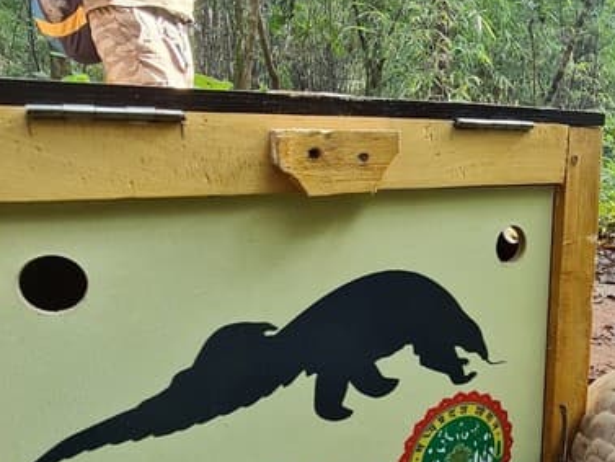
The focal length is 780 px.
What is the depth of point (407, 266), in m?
0.982
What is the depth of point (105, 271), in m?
0.806
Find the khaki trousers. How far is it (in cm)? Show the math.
Pixel: (142, 46)
Edge pixels: (87, 18), (194, 72)
Apparent size = √((194 - 87)² + (72 - 18)²) = 120 px
Physical size ≈ 23.5 cm
Depth = focal length × physical size / apparent size = 780 × 23.5 / 120 = 152.8 cm
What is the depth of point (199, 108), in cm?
81.2
